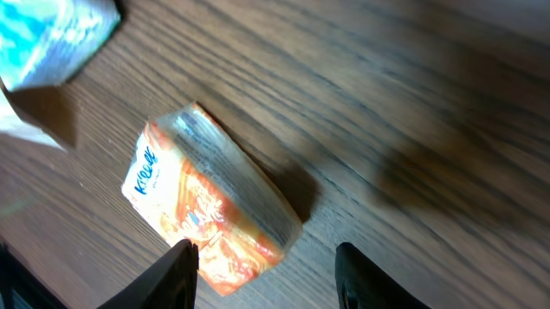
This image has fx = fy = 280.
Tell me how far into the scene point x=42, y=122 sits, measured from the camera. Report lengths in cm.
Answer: 19.7 cm
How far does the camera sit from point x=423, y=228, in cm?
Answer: 10.4 cm
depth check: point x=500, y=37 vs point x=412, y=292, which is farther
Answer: point x=412, y=292
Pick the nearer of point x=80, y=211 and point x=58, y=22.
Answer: point x=58, y=22
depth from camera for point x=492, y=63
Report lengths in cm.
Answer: 7.8 cm
